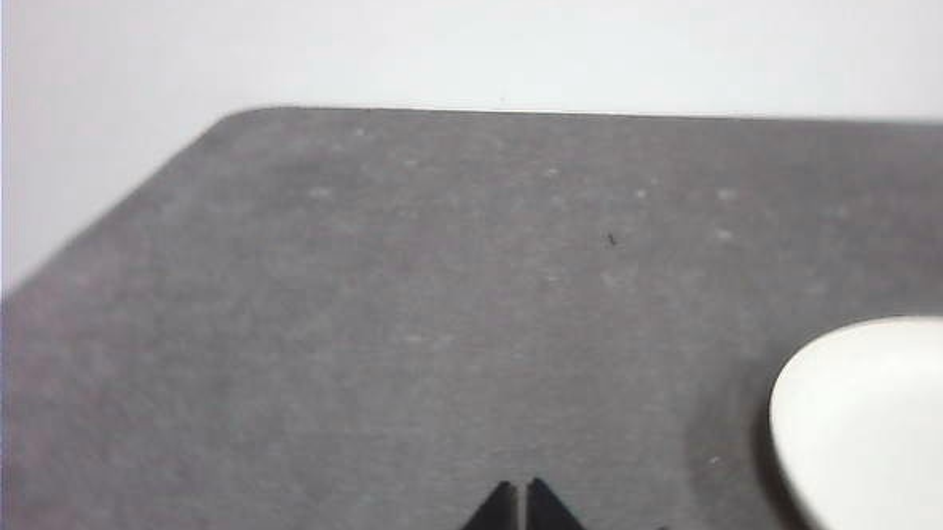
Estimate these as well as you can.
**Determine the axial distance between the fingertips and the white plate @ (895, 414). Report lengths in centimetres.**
19cm

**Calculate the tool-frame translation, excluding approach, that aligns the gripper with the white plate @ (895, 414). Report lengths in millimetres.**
Right: 166mm, then down: 80mm

